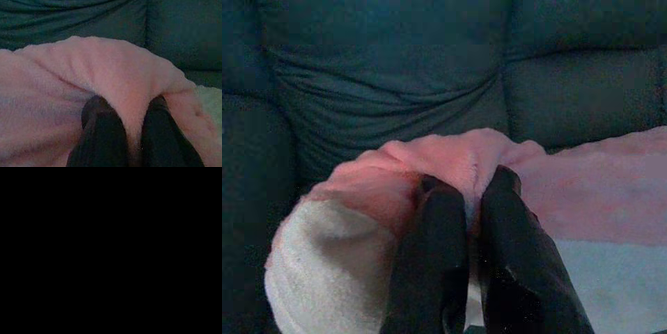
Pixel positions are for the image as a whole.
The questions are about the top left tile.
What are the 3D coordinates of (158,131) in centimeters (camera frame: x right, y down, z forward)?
(1.4, 1.4, 6.7)

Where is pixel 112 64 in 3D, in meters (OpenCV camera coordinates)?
(0.001, -0.008, 0.093)

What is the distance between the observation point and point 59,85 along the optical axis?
0.335 feet

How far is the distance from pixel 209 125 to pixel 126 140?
67 mm

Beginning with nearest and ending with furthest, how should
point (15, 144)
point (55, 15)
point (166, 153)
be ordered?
point (166, 153) < point (15, 144) < point (55, 15)

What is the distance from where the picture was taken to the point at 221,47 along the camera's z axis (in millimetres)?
569

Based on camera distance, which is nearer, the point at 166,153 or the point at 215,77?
the point at 166,153

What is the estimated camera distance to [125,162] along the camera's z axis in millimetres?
61

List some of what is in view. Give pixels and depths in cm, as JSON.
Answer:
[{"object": "pillow", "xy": [95, 71], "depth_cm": 9.4}]

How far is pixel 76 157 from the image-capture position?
6.3 centimetres

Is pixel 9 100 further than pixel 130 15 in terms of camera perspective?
No

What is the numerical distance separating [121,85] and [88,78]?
18mm

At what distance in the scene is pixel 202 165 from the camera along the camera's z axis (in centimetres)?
6.3

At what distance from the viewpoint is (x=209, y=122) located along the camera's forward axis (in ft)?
0.389

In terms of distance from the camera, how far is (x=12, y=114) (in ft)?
0.306

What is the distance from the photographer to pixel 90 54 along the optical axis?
0.344ft

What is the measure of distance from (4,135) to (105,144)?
44 mm

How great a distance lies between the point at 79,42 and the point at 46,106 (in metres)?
0.037
